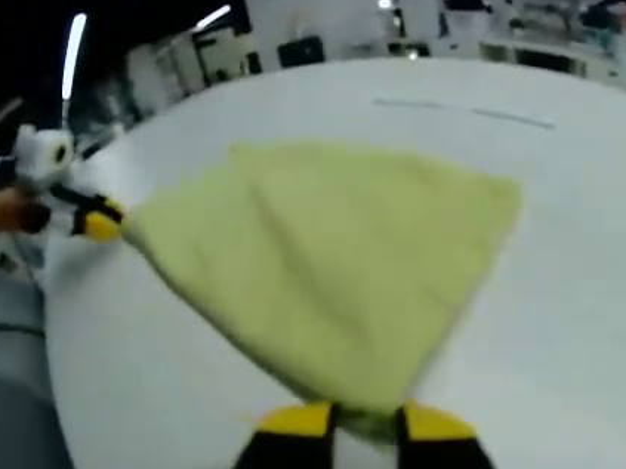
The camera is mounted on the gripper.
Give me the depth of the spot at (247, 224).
24.7 cm.
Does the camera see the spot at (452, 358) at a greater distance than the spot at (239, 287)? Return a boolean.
false
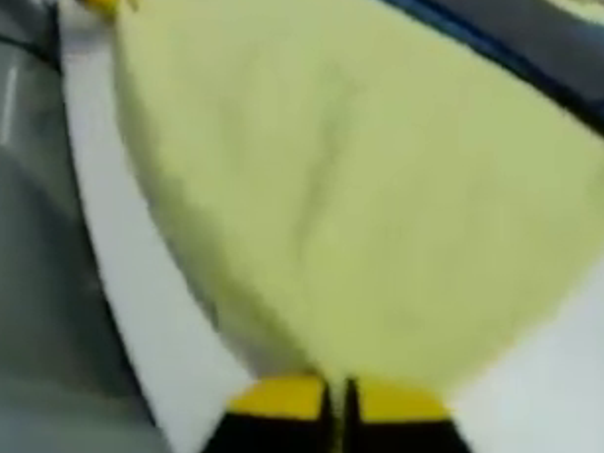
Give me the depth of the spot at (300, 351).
12.9 cm.
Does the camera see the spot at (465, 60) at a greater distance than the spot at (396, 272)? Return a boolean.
true
